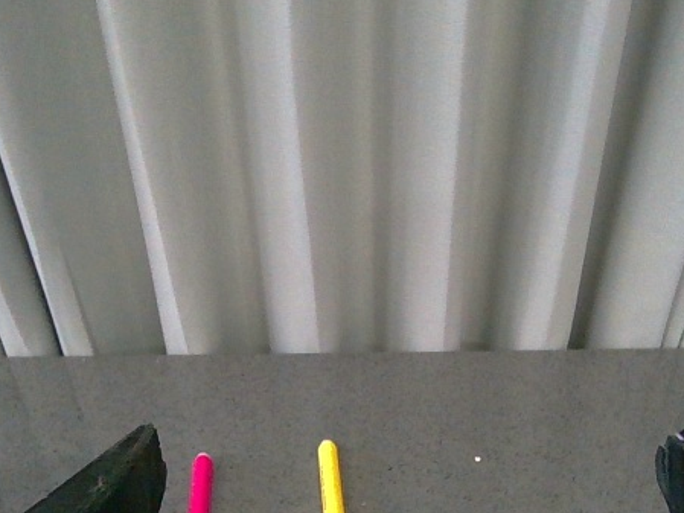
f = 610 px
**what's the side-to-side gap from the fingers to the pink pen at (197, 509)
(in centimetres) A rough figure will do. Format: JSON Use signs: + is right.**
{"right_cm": -13}

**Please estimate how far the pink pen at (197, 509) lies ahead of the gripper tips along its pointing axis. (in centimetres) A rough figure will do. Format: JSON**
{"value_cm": 24}

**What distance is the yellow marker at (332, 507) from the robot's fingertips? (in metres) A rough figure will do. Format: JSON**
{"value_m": 0.38}

